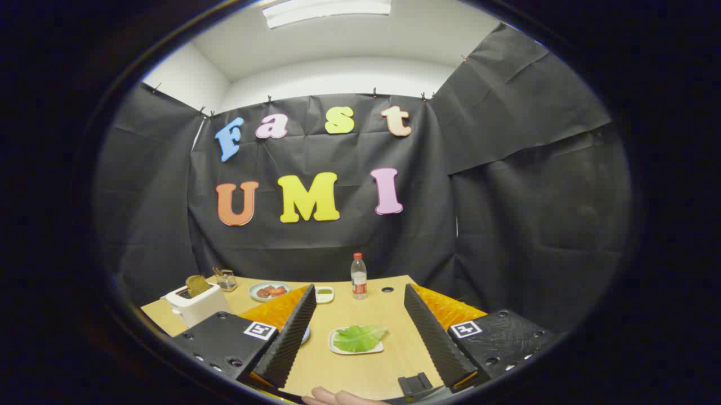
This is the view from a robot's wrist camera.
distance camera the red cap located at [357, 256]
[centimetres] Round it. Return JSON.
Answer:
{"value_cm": 67}
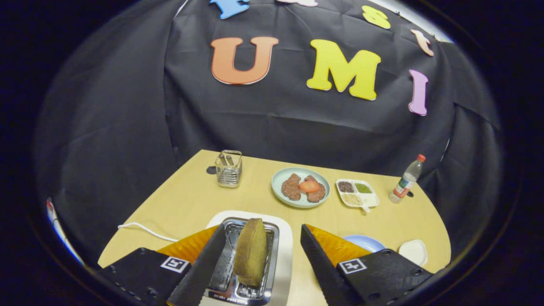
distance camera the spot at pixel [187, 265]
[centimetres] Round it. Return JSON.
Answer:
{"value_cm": 6}
